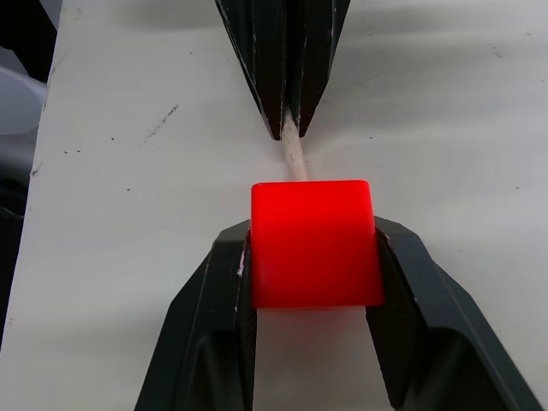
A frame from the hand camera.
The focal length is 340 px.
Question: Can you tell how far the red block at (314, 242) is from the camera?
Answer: 3.0 inches

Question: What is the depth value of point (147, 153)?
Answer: 4.5 inches

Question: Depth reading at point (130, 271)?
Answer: 3.9 inches

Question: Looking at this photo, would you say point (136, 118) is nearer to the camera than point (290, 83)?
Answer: no

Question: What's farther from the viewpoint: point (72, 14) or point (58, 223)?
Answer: point (72, 14)

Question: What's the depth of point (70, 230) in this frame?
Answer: 4.1 inches

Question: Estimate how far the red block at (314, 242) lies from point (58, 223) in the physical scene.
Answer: 3.3 inches

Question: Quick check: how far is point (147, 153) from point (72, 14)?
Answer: 3.0 inches

